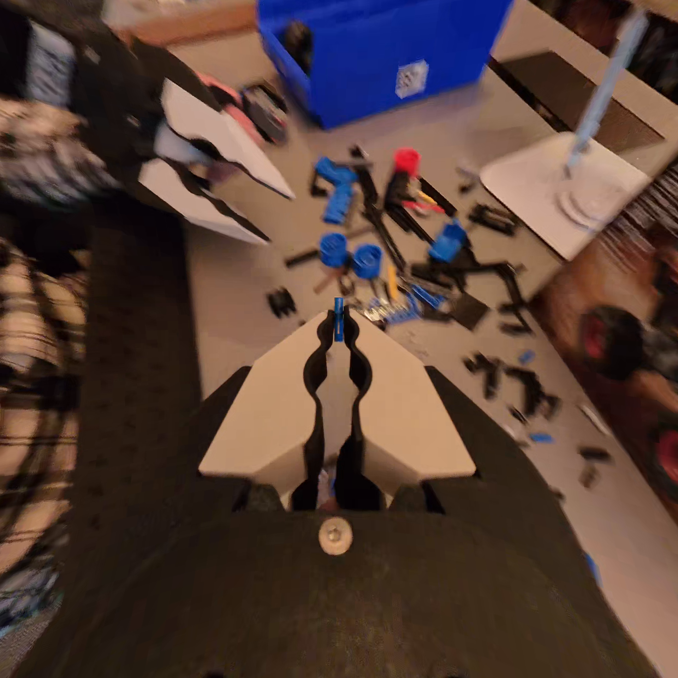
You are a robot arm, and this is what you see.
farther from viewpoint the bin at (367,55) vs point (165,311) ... The bin at (367,55)
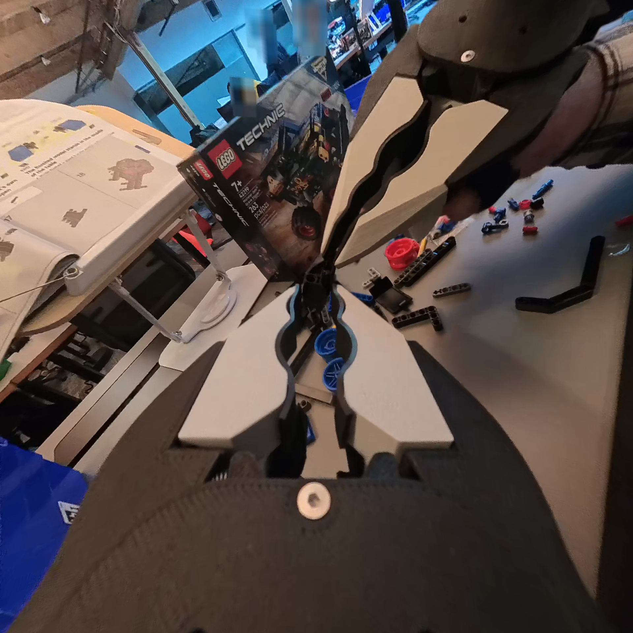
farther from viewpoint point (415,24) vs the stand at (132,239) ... The stand at (132,239)
